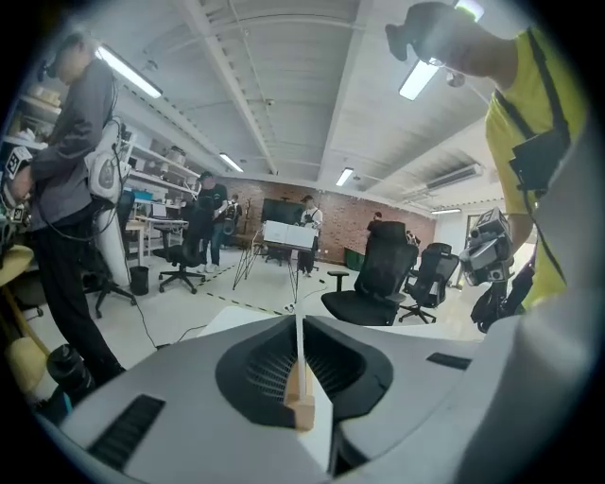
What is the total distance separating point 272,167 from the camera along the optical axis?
4180 millimetres

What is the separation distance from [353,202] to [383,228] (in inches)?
153.95

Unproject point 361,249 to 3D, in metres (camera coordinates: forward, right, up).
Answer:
(4.846, 2.082, -0.244)

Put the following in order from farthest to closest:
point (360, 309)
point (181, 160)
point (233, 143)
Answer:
point (233, 143)
point (181, 160)
point (360, 309)

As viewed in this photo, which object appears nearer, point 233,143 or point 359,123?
point 359,123

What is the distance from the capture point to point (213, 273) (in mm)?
2117

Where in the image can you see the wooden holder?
[301, 412]

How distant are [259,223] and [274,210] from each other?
100.8 centimetres

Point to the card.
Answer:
(301, 359)

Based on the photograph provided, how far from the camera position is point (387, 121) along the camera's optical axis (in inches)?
65.74

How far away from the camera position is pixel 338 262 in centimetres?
483.3

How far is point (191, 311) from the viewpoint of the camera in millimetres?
1133

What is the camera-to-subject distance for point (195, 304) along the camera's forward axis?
1247 mm

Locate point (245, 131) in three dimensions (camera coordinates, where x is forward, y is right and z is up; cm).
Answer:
(257.9, -126.0, 243.7)

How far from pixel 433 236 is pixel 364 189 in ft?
12.210

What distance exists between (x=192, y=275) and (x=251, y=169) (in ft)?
13.679

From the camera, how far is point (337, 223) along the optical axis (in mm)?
4796

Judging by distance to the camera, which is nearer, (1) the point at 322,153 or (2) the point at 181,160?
(2) the point at 181,160

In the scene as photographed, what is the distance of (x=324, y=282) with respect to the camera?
2.883 meters
